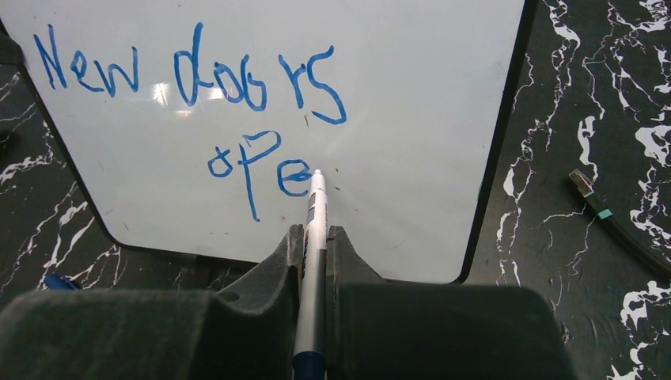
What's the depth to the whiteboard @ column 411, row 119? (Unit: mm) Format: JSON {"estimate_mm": 191}
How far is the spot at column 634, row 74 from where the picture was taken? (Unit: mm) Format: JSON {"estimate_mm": 326}
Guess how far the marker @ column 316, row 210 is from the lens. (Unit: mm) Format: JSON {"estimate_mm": 162}
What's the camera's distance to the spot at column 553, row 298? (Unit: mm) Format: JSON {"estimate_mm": 261}
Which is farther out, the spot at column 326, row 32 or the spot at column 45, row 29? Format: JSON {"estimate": "spot at column 45, row 29"}
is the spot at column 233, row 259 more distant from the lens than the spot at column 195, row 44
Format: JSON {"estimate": true}
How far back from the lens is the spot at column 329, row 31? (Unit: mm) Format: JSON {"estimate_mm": 174}
